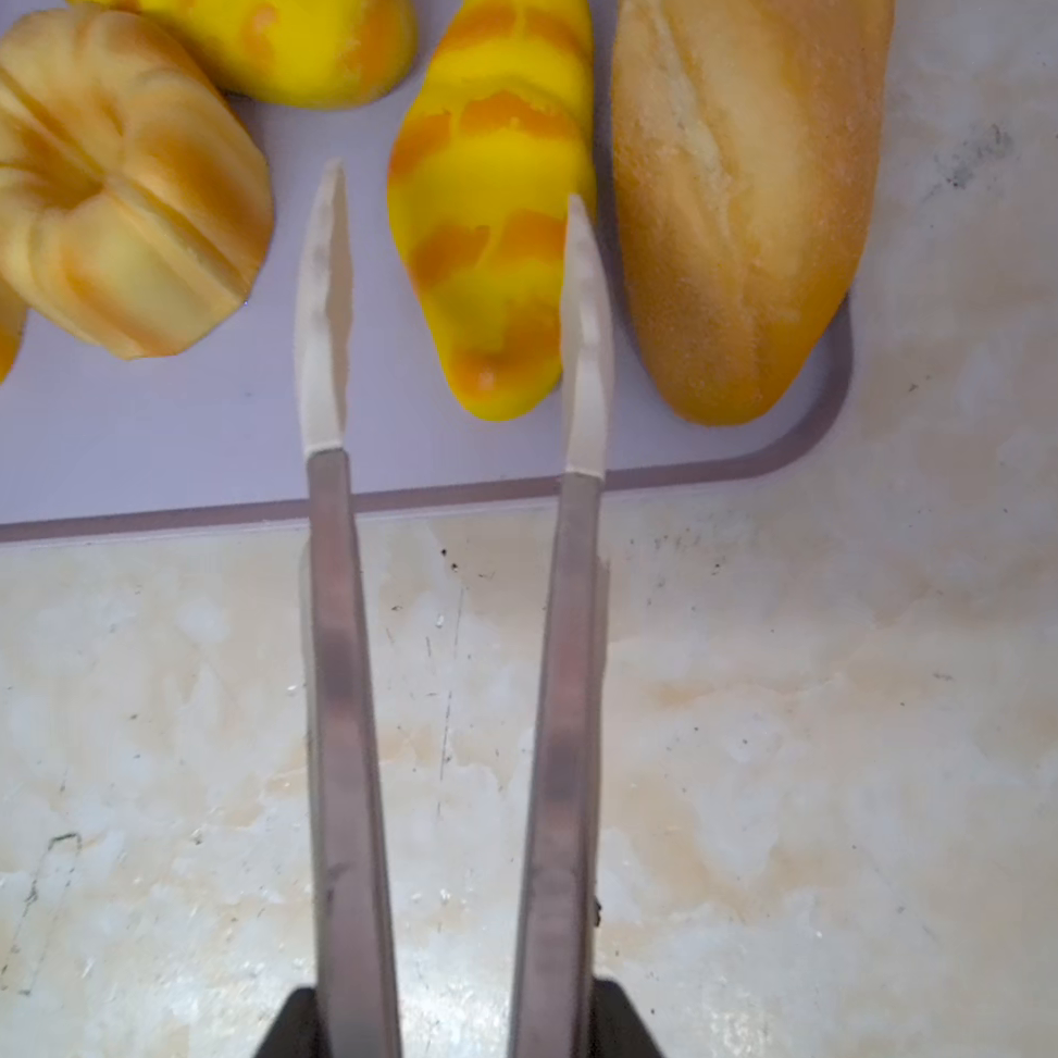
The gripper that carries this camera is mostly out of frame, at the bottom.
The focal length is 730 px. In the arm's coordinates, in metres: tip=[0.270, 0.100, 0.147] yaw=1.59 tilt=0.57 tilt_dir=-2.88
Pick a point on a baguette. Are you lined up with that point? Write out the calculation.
Baguette: pixel (746, 65)
Spot straight below the gripper: (437, 1037)
Error right in the image ≈ 0.062 m
Error up in the image ≈ 0.179 m
Image right, in the arm's axes = (cos(yaw), sin(yaw)) = (cos(1.59), sin(1.59)) = (-0.019, 1.000)
Image up, in the arm's axes = (-sin(yaw), cos(yaw)) = (-1.000, -0.019)
Move = error right × image right + error up × image up = 0.062 × (-0.019, 1.000) + 0.179 × (-1.000, -0.019) = (-0.180, 0.059) m
New position = tip + move = (0.270, 0.100) + (-0.180, 0.059) = (0.090, 0.159) m
Length of the move = √((-0.180)² + 0.059²) = 0.189 m
Lined up (within 0.02 m)? 0.189 ≥ 0.02, so no
